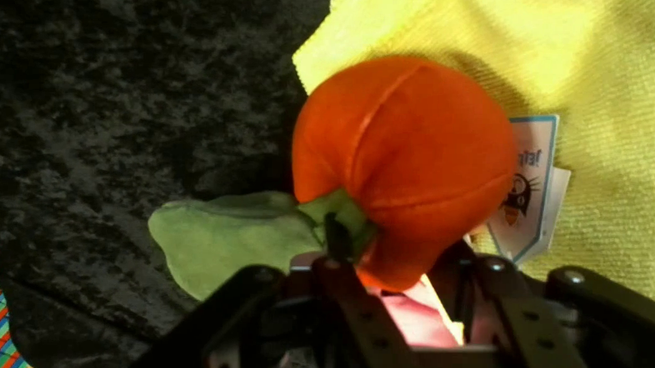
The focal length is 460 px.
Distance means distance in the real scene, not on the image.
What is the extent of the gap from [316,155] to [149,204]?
5.61 inches

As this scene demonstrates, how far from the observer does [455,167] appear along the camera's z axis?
135 millimetres

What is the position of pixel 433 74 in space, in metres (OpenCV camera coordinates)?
(0.033, -0.034, 0.144)

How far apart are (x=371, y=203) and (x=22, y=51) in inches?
7.63

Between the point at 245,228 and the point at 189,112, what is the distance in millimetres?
76

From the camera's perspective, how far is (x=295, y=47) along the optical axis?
7.52 inches

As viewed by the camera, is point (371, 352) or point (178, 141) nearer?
point (371, 352)

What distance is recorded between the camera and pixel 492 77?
162 mm

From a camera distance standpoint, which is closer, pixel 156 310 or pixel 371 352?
pixel 371 352

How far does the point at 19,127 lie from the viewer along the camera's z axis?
0.245 meters

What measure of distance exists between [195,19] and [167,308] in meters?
0.201

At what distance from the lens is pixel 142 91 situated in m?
0.218

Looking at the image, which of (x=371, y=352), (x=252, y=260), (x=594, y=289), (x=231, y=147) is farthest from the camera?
(x=231, y=147)

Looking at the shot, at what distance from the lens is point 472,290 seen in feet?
0.427

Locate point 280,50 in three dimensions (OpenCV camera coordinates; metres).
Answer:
(-0.020, -0.057, 0.193)

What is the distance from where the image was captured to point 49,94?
9.00 inches

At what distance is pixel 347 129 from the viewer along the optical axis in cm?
14.1

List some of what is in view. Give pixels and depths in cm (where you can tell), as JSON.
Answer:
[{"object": "cat-printed tag", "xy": [527, 172]}, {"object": "red toy", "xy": [409, 141], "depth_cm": 13.7}]
